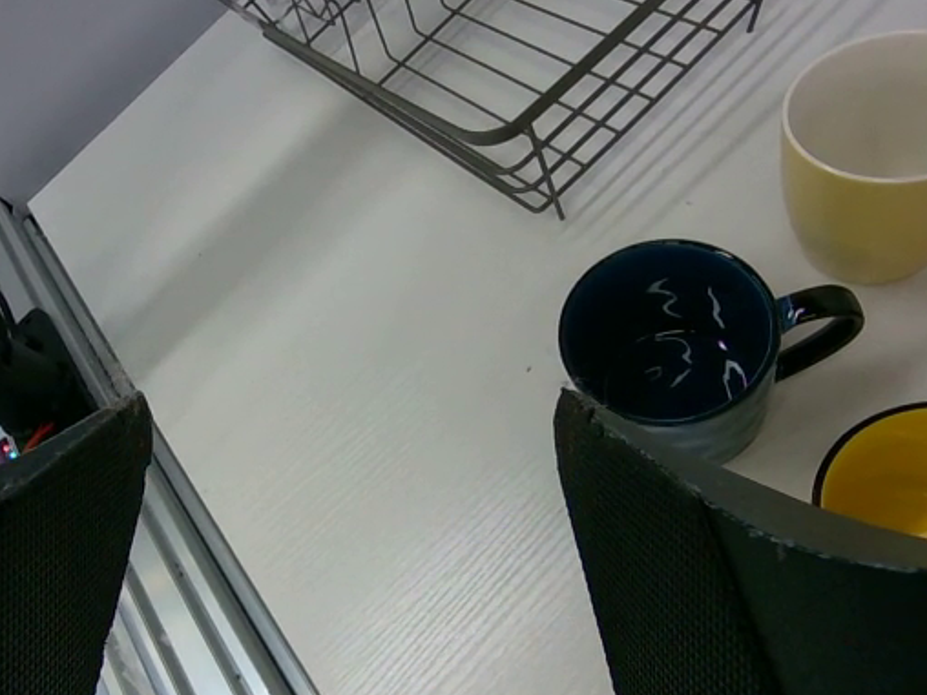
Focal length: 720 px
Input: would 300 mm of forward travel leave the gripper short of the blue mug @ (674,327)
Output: no
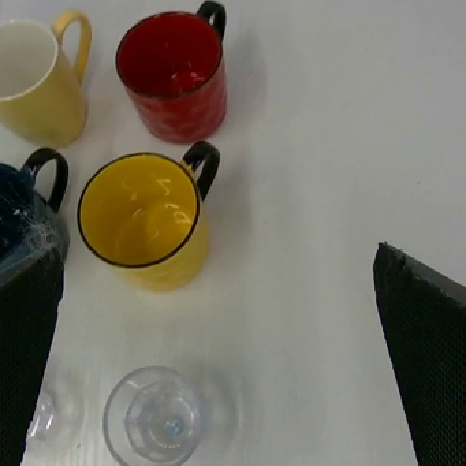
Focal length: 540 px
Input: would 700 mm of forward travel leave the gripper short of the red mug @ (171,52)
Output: no
